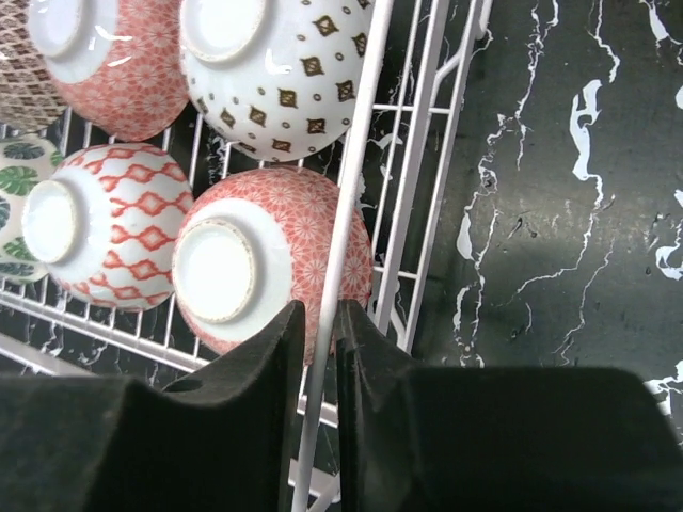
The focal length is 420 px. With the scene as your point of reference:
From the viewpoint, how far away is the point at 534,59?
0.230 m

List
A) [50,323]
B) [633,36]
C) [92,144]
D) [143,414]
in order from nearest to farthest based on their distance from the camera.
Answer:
1. [143,414]
2. [633,36]
3. [92,144]
4. [50,323]

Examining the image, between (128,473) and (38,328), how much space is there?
1.572ft

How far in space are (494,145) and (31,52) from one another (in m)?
0.312

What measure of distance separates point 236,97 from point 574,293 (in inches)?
7.98

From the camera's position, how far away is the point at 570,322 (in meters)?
0.225

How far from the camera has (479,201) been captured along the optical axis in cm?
24.3

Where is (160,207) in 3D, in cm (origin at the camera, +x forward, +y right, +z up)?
(24.4, -10.6, 3.1)

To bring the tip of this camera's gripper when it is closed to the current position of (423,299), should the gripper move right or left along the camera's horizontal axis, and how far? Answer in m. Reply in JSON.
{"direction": "right", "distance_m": 0.057}

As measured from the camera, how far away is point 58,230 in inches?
9.22

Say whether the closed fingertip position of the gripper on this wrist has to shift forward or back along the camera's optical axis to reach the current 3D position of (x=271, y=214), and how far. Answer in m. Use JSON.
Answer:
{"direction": "forward", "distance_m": 0.040}

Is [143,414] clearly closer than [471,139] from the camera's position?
Yes

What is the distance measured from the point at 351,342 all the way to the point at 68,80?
24.8 cm

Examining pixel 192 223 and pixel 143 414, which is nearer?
pixel 143 414

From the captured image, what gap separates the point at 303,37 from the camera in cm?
19.0

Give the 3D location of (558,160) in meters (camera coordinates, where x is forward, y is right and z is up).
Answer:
(0.226, 0.117, 0.054)

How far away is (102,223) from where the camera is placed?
232 millimetres

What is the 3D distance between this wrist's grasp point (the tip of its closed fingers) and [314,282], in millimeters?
39

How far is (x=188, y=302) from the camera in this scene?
20.0 cm

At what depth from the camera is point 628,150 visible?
21.3 centimetres

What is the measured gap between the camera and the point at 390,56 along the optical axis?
10.34 inches

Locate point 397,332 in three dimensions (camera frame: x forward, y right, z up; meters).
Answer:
(0.260, 0.034, -0.045)

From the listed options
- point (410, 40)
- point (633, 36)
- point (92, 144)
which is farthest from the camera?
point (92, 144)

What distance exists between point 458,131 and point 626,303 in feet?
0.426

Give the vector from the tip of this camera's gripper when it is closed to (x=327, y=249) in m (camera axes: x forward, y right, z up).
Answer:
(0.040, 0.001, 0.022)

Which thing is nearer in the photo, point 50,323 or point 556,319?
point 556,319
